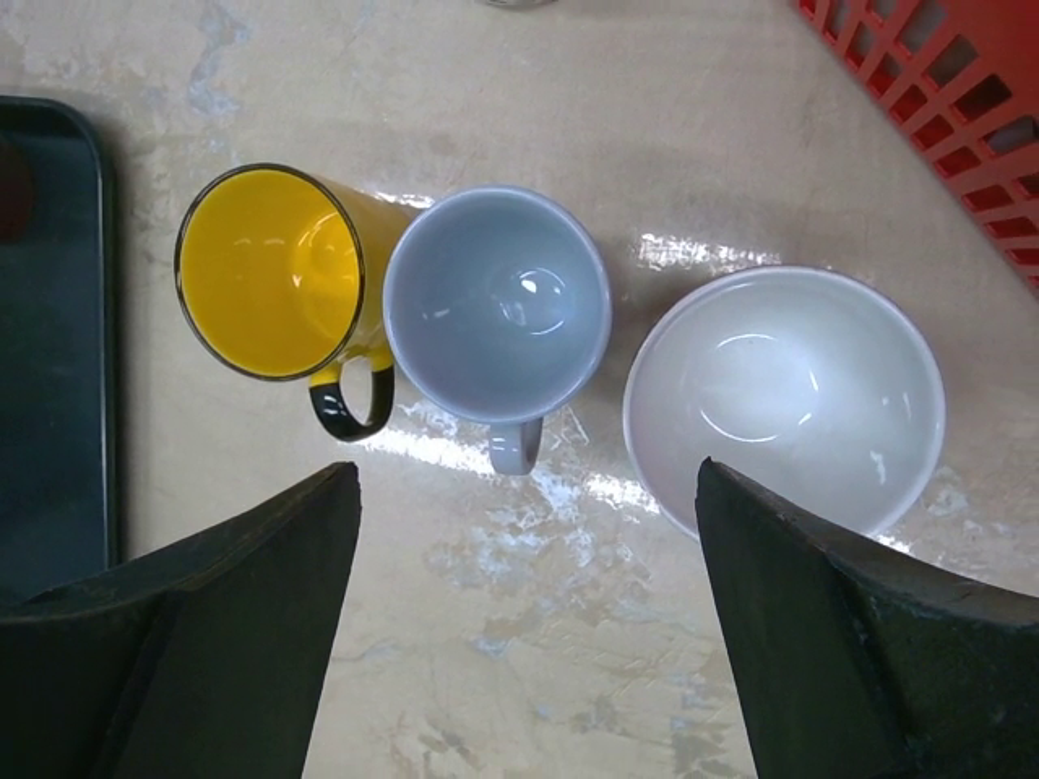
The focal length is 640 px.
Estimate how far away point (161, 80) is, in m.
0.347
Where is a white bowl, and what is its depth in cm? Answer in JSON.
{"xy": [788, 374], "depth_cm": 29.5}
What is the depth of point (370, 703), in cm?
38.6
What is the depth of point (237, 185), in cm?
26.1
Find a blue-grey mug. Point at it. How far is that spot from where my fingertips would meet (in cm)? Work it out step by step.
Where the fingertips would meet: pixel (526, 476), depth ~ 14.9 cm
Blue-grey mug: pixel (495, 292), depth ~ 30.0 cm
Ahead = object depth - fingertip depth = 30.0 - 14.9 = 15.1 cm
Right of the fingertips ~ -1.6 cm
Down from the fingertips ~ -6.8 cm
Straight-line distance = sqrt(ahead**2 + right**2 + down**2) = sqrt(15.1**2 + (-1.6)**2 + (-6.8)**2) = 16.6 cm
